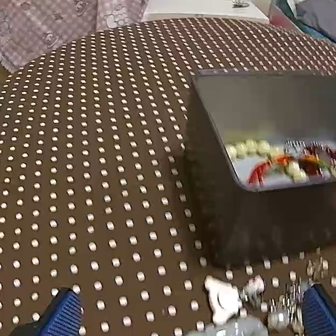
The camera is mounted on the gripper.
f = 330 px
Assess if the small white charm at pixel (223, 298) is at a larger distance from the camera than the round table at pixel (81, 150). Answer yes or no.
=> no
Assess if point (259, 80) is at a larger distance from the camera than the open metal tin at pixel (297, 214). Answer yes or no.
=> yes
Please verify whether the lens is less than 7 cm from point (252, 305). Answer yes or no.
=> no
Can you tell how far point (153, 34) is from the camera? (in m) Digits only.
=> 0.388
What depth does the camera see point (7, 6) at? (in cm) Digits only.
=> 85.1
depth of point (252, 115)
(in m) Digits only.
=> 0.217
